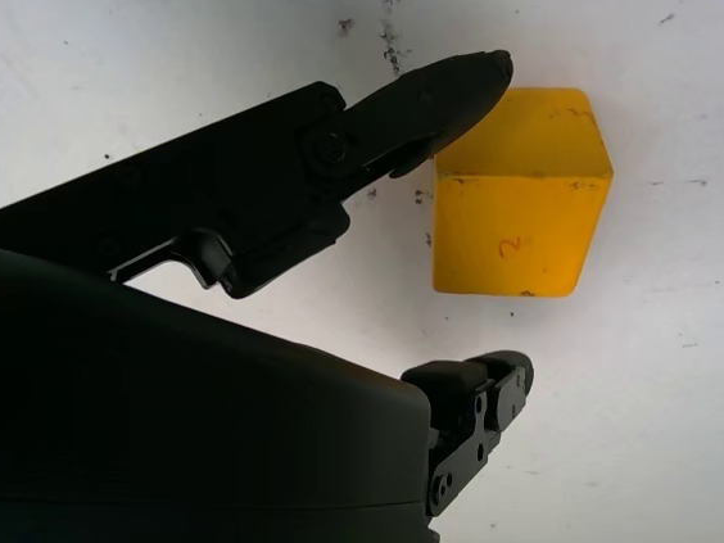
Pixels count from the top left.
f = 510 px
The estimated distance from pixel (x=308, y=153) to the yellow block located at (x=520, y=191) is 2.7 inches.
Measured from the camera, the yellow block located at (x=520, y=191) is 5.3 inches away.
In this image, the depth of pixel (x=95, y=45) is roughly 6.7 inches.
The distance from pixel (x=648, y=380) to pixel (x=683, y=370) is 0.8 inches.
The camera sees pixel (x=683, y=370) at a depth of 10.7 inches.
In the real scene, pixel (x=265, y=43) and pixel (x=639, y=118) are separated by 5.0 inches, point to point.
